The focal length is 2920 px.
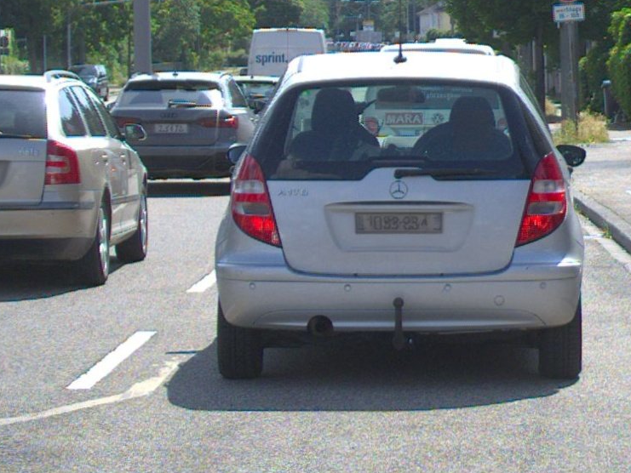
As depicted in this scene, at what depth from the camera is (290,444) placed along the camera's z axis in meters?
11.8

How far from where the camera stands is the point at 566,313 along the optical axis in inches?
517

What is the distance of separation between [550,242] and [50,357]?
10.3ft

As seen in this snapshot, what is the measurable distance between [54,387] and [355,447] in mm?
2514

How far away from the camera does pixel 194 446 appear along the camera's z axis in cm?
1170

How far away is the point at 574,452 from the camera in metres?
11.5

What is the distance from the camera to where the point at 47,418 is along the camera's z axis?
41.2 ft

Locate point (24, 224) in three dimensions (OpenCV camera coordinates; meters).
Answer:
(-1.87, -0.08, 18.96)

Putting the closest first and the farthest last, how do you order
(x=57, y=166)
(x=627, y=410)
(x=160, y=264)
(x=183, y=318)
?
(x=627, y=410) < (x=183, y=318) < (x=57, y=166) < (x=160, y=264)

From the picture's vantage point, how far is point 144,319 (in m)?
17.2

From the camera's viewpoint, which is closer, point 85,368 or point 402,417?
point 402,417

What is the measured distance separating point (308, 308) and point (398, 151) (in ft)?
4.10

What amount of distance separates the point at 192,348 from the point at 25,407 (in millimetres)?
2778

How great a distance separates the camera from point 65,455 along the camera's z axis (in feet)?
37.8

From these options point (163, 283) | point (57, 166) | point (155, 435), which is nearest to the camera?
point (155, 435)

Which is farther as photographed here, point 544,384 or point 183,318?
point 183,318

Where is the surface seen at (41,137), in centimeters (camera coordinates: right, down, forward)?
(-176, -64, 1895)

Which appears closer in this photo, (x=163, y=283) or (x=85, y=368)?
(x=85, y=368)

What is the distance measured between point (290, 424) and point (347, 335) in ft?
3.94

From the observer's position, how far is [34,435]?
473 inches

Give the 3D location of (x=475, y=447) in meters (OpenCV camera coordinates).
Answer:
(0.63, 0.83, 11.56)

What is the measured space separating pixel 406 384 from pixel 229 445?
2141mm

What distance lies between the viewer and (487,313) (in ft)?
43.0
